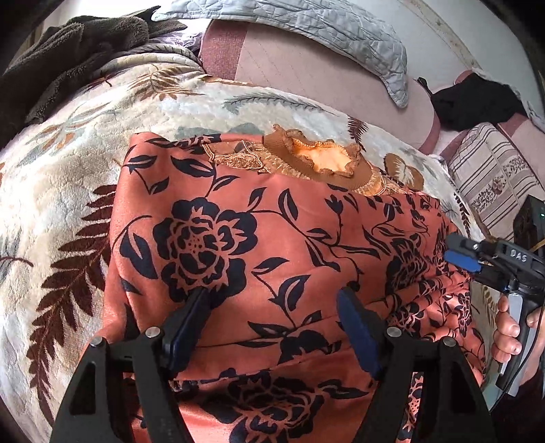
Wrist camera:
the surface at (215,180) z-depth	163 millimeters
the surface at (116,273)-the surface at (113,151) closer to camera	The surface at (116,273)
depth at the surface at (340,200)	189 millimeters
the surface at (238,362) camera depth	95 millimeters
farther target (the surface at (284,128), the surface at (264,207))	The surface at (284,128)
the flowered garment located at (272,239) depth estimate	143 millimeters
